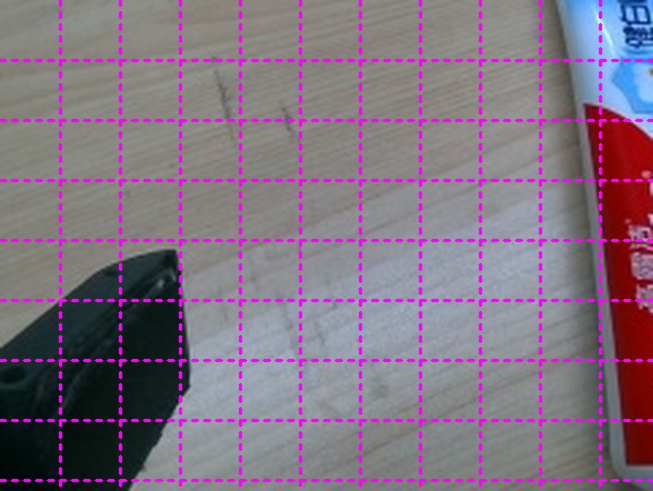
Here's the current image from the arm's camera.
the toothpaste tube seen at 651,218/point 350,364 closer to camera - the toothpaste tube seen at 651,218
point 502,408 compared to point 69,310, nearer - point 69,310
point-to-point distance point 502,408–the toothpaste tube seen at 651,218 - 7 centimetres
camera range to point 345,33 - 23 centimetres
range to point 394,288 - 19 centimetres
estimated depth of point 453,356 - 18 centimetres
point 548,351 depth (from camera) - 18 centimetres
